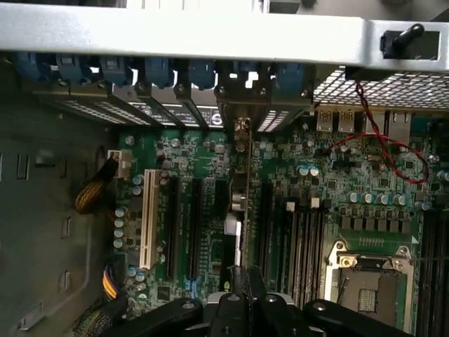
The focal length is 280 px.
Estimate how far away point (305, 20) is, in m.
0.10
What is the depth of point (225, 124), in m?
0.21
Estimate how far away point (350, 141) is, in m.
0.24
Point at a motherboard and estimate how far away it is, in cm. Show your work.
Location: (334, 229)
Edge pixels: (116, 209), (437, 225)
Size in the image = √((437 - 116)² + (225 - 209)²) = 321 px
Physical size ≈ 28.2 cm
Depth = focal length · physical size / size in the image = 280 · 28.2 / 321 = 24.6 cm
